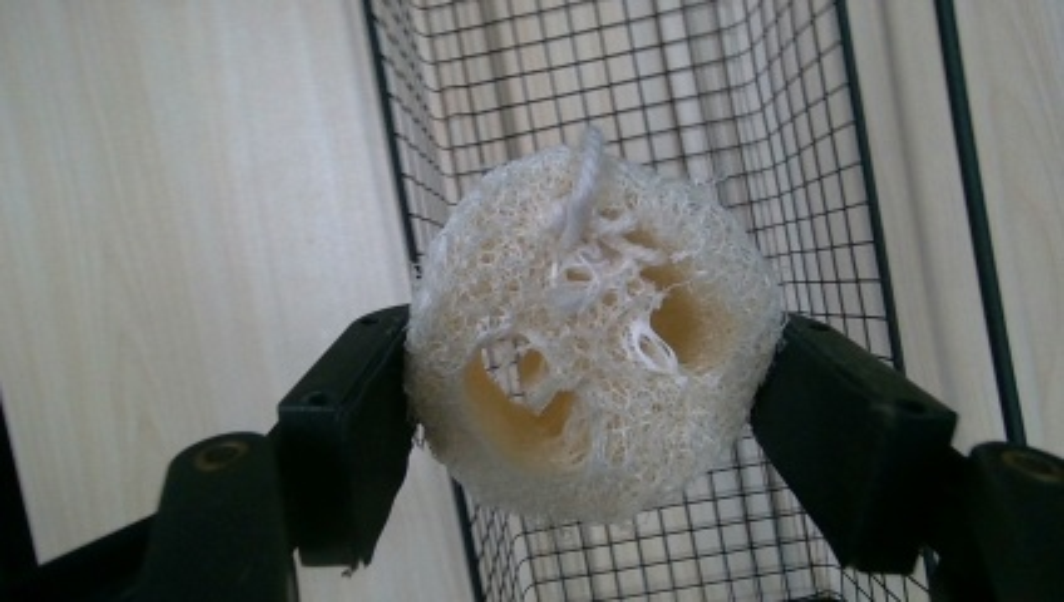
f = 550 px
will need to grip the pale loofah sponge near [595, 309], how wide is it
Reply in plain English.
About 2.0 inches, judging by the image.
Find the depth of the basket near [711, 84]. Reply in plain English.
9.6 inches.
